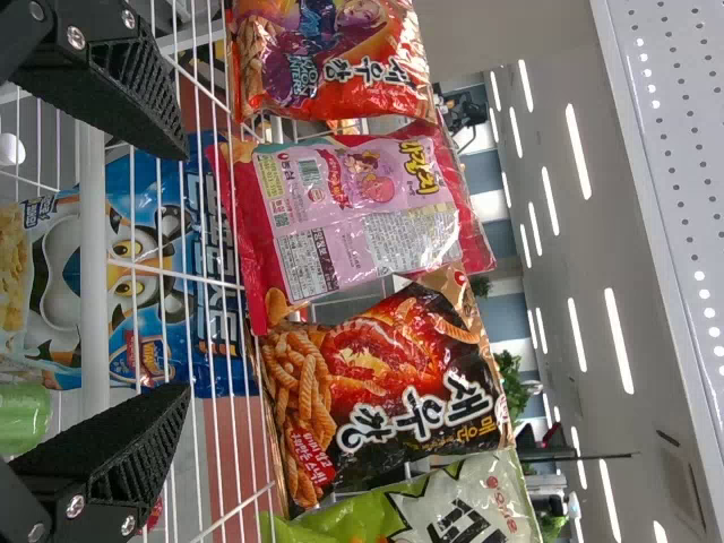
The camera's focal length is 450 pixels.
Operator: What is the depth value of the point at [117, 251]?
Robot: 421 millimetres
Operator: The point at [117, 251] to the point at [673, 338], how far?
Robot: 499 millimetres
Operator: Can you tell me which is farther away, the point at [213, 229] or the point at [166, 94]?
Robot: The point at [213, 229]
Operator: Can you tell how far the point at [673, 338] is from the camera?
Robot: 364 millimetres
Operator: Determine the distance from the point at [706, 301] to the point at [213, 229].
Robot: 438 millimetres
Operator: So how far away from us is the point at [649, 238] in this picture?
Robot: 380 millimetres
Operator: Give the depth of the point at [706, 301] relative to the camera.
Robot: 363 millimetres
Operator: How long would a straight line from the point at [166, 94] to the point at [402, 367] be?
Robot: 279 millimetres
